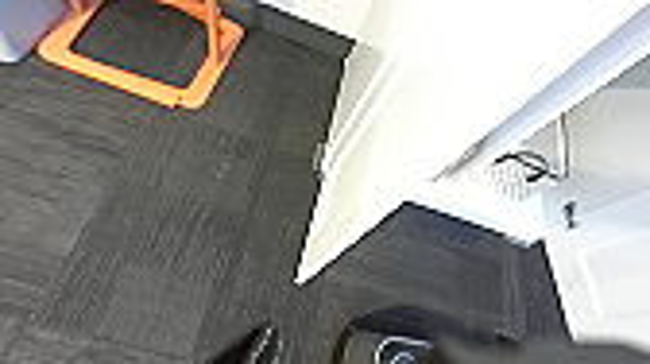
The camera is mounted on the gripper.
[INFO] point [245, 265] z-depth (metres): 0.916
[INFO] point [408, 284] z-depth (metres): 1.033
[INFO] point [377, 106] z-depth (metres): 0.743
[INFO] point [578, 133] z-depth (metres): 1.139
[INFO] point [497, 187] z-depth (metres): 1.217
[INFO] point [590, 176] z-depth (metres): 1.074
